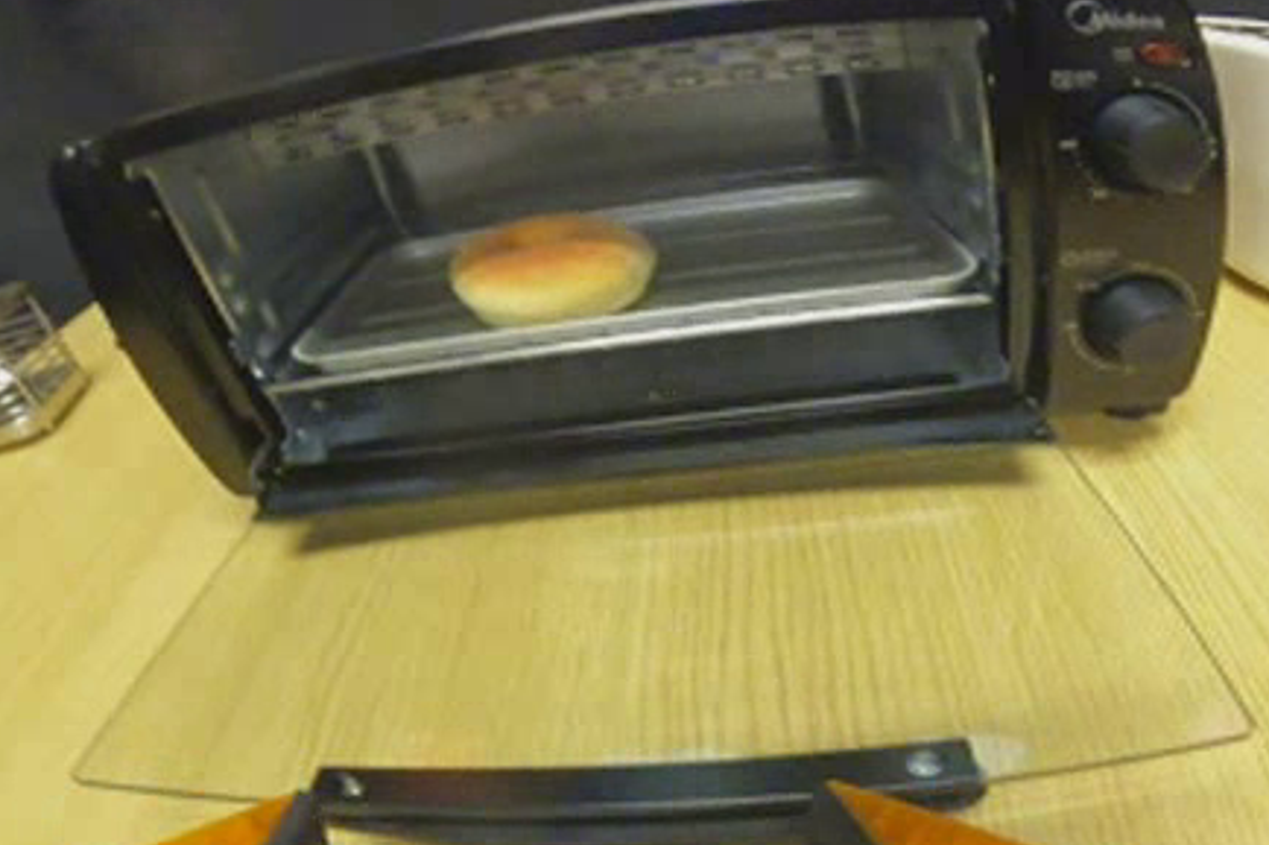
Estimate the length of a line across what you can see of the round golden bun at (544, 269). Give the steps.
Physical span ≈ 7.1 cm
Opposite edges: (452, 283), (657, 254)
Span in the image = sqrt((657 - 452)^2 + (283 - 254)^2) = 207 px
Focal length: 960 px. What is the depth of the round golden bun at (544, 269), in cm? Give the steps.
Depth = focal length * physical span / span in the image = 960 * 7.1 / 207 = 32.9 cm
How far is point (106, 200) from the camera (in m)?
0.26
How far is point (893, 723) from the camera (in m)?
0.22
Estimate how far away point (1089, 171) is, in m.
0.21
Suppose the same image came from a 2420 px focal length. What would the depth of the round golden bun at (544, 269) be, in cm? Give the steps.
Depth = focal length * physical span / span in the image = 2420 * 7.1 / 207 = 83.0 cm
